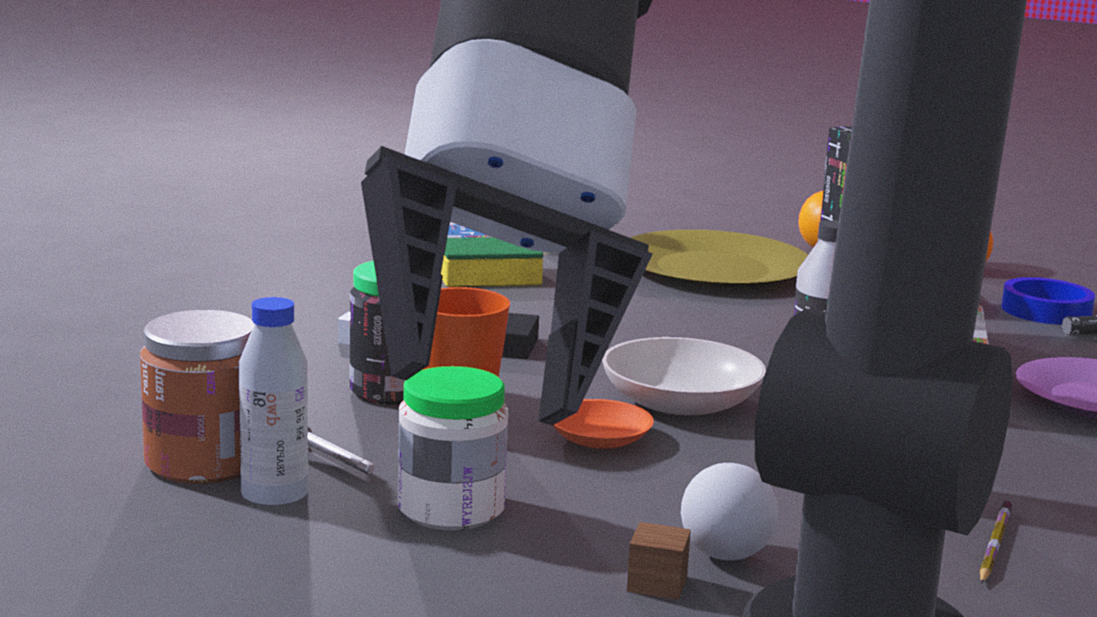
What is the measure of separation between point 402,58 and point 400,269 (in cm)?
275.4

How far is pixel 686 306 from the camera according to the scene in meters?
1.657

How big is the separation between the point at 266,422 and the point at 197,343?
0.078m

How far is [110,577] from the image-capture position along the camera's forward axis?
3.386ft

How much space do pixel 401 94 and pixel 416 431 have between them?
5.767 feet

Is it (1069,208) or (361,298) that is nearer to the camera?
(361,298)

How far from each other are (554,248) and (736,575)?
1.888 ft

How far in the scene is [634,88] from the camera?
2.956 metres

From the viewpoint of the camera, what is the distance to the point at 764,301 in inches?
66.42

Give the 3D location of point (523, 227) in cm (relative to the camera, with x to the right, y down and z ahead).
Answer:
(-0.8, -2.7, 52.4)

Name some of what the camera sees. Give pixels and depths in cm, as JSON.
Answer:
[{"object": "jar", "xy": [452, 448], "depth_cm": 109.5}]

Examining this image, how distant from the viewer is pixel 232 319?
1199mm

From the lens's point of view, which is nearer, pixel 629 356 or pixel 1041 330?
pixel 629 356

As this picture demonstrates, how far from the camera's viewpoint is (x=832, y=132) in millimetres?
1526

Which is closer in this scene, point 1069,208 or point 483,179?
point 483,179

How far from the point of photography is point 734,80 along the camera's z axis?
10.185 feet

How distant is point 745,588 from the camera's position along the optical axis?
3.463 ft

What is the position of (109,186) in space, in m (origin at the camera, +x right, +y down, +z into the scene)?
(-0.570, -0.159, 2.049)
